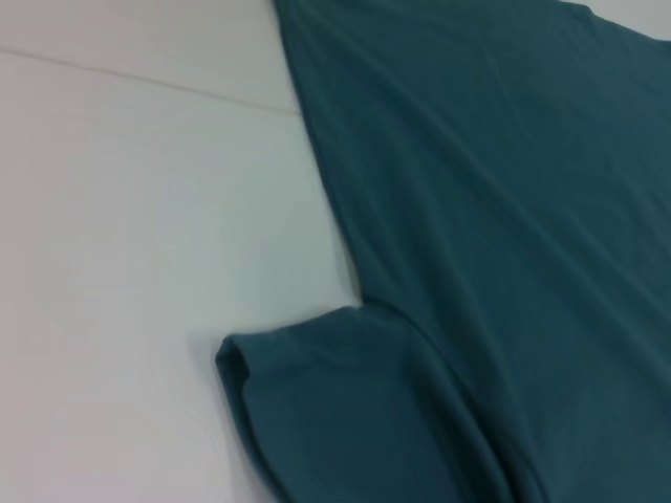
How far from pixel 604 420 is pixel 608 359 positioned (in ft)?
0.126

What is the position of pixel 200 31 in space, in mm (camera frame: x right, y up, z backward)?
(-73, 129, -371)

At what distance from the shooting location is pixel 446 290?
0.976 feet

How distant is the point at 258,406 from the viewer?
226mm

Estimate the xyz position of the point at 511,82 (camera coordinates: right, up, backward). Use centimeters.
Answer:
(14.0, 13.3, -49.2)

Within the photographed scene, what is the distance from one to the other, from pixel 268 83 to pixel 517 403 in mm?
219

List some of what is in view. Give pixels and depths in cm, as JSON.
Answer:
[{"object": "sleeve", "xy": [346, 410], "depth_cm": 24.0}]

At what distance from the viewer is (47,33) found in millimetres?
314

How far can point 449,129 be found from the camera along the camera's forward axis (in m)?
0.404

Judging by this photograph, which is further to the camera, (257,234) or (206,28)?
(206,28)

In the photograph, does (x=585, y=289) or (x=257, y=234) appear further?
(x=585, y=289)

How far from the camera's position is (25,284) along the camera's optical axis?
0.222 metres

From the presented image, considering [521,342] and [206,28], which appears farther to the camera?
[206,28]

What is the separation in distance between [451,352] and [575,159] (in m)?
0.238

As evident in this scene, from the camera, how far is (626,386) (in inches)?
11.93

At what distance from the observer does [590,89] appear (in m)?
0.547

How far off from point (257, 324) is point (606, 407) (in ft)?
0.528

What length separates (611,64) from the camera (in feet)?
2.004
